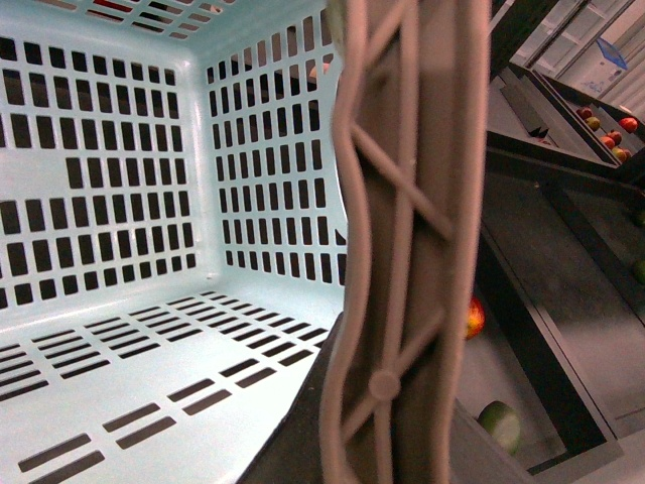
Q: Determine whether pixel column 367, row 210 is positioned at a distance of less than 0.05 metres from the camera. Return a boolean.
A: false
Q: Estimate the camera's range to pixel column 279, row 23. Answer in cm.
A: 26.9 centimetres
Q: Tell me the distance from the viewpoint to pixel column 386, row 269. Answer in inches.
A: 2.8 inches
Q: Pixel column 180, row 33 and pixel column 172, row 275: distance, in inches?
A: 7.3 inches
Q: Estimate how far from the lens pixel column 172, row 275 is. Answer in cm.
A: 33.0 centimetres
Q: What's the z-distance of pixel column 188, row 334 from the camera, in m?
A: 0.269 metres
